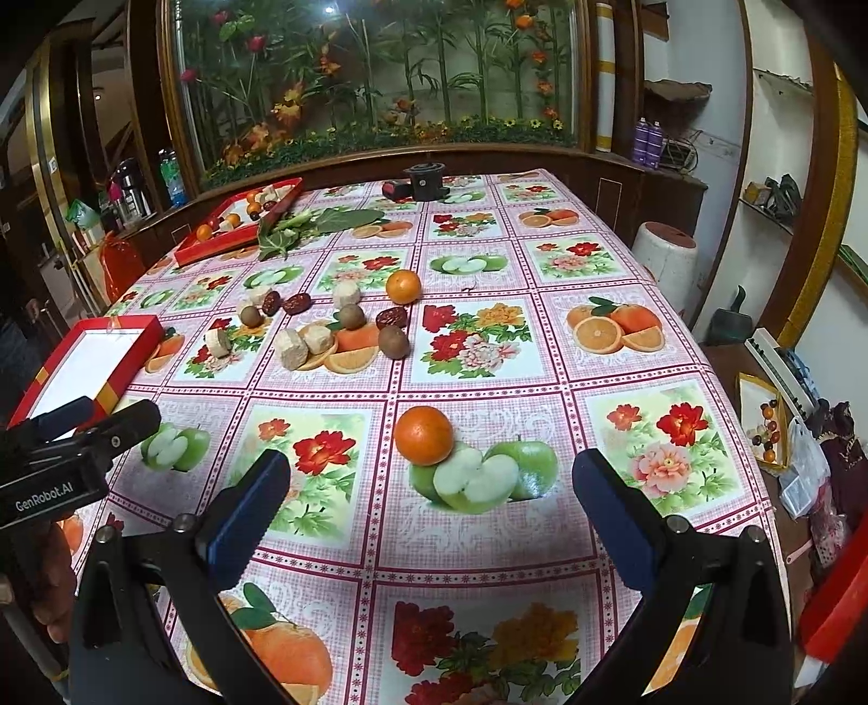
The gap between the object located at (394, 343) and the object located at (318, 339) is 4.5 centimetres.
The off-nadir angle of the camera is 47 degrees.
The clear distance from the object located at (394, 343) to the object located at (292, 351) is 5.9 centimetres.
